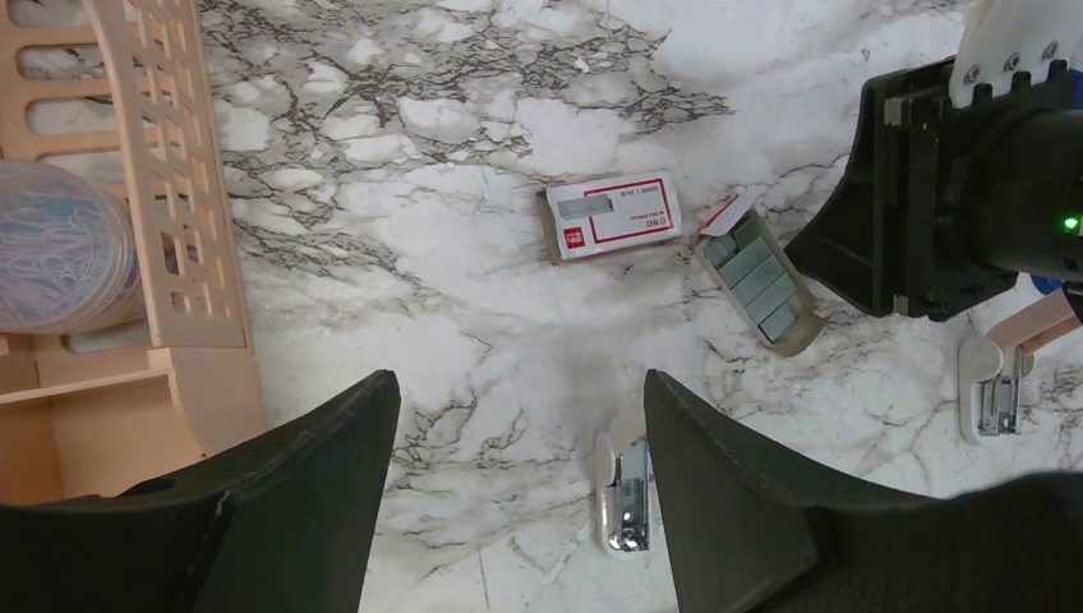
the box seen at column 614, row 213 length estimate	7 centimeters
